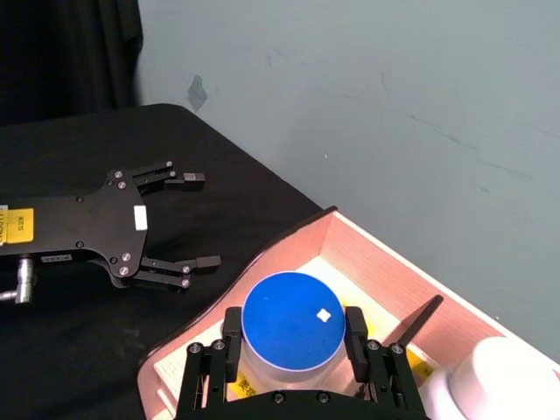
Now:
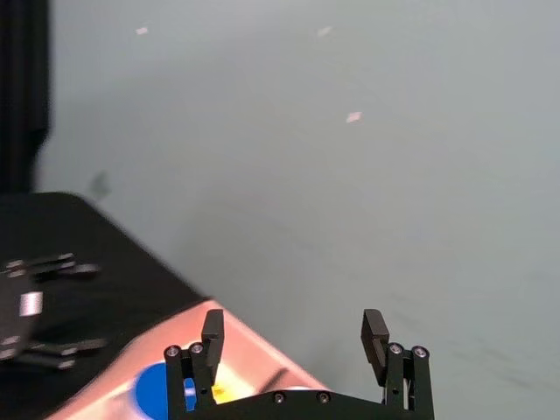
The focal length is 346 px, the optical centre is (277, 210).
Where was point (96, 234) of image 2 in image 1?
[199, 143]
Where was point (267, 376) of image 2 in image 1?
[418, 305]
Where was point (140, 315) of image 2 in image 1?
[252, 226]
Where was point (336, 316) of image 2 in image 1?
[490, 229]
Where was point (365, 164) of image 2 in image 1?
out of view
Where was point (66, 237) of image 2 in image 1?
[172, 148]
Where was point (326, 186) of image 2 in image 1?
[492, 51]
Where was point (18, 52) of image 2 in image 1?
out of view
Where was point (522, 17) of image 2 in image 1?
out of view
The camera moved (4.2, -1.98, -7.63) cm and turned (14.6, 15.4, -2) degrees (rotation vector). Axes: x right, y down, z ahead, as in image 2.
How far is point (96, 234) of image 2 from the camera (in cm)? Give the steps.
In image 1: (199, 143)
Lens distortion: small
Corrected for the turn = (199, 143) rotated by (-14.6, -15.4, 2) degrees = (96, 226)
Disparity in y = 226 − 234 = -8 px, too small to triangulate
Estimated depth ≈ 66.4 cm
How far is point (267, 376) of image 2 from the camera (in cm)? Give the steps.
In image 1: (418, 305)
Lens distortion: small
Corrected for the turn = (418, 305) rotated by (-14.6, -15.4, 2) degrees = (322, 402)
Disparity in x = 322 − 267 = 55 px
Pixels from centre = 322 − 277 = 45 px
Depth = (focal length × move right − pixels from centre × move ahead) ÷ disparity = (346 × 4.2 − 45 × (-7.63)) ÷ 55 = (1453.2 − (-343.35)) ÷ 55 = 1796.55 ÷ 55 = 32.7 cm
